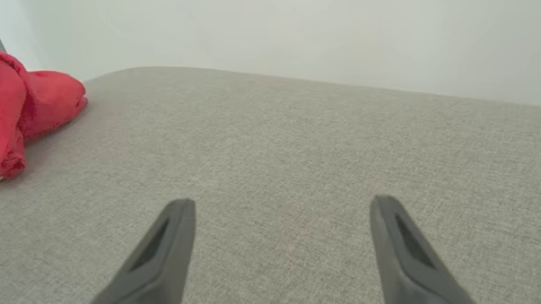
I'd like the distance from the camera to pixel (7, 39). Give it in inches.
I'd estimate 40.8 in.
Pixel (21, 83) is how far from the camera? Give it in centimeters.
The depth is 35.1 cm.
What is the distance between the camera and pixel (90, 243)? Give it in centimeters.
About 23.1 cm.
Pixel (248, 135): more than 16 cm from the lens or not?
Yes.
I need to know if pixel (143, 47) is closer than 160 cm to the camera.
Yes.
